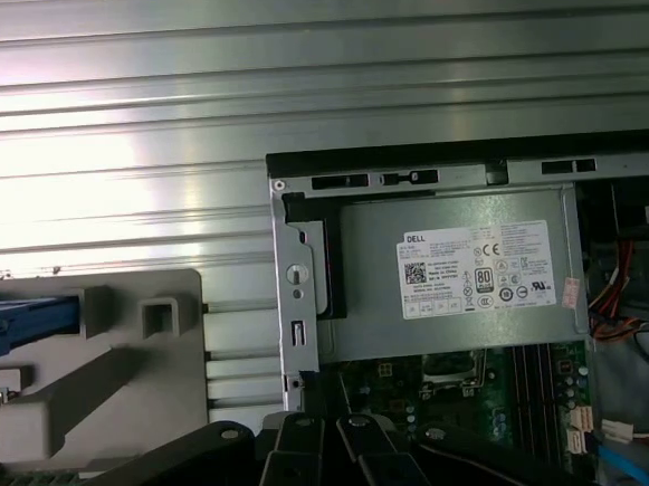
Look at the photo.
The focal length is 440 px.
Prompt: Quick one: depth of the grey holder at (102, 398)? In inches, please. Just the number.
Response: 12.2

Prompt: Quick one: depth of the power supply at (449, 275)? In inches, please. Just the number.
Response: 8.6

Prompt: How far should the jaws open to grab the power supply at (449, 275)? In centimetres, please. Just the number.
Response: 7.6

